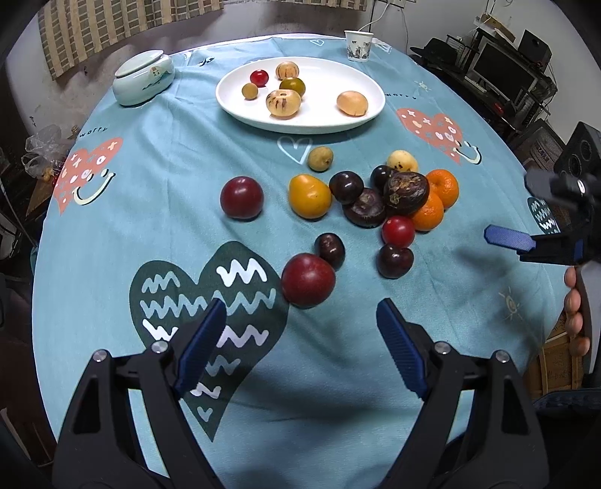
**I need to know which of the red plum and the loose fruits is farther from the camera.**
the loose fruits

**Does a 2 centimeters opening suffice to grasp the red plum across its width?**
no

**What depth would a depth sensor at the camera report for the blue tablecloth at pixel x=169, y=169?**
22.8 centimeters

